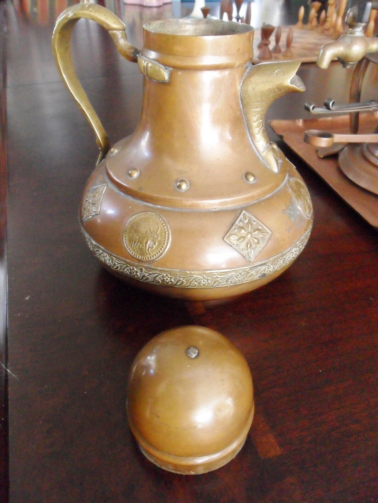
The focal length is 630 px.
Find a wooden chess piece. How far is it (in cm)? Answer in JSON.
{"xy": [266, 41], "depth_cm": 133.3}
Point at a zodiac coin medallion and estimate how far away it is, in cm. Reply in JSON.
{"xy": [146, 236], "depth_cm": 54.5}
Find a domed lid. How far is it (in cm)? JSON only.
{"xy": [189, 394], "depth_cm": 44.9}
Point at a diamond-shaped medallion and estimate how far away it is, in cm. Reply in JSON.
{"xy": [248, 235], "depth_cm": 54.7}
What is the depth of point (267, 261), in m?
0.557
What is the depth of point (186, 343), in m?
0.468
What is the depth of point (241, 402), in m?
0.467
